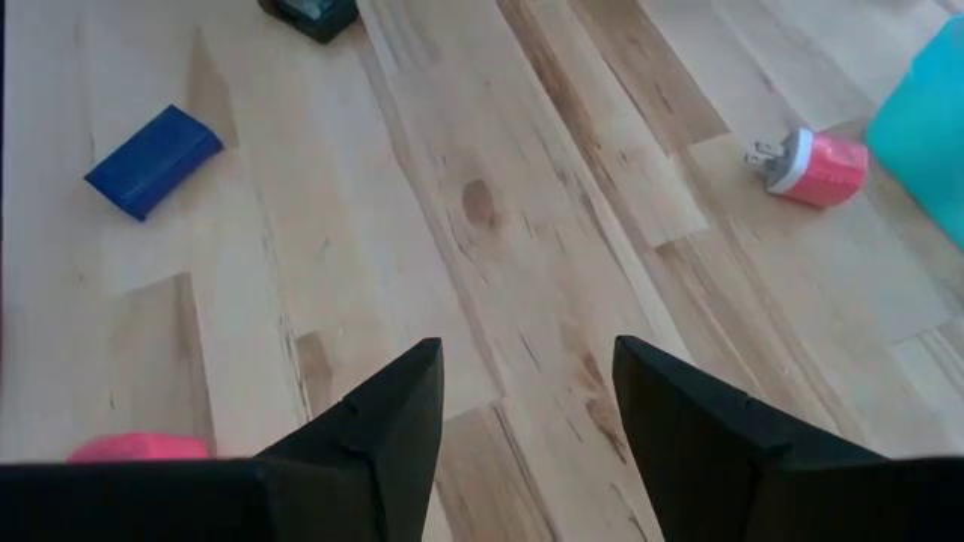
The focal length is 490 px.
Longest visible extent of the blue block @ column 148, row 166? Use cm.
6.1 cm
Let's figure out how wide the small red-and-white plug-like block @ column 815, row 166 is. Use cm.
3.4 cm
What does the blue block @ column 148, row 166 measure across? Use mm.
37 mm
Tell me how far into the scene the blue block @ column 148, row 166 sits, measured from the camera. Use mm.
262 mm
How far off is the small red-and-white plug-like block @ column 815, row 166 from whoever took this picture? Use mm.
239 mm
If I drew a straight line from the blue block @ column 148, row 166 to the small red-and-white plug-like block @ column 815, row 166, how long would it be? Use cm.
34.7 cm
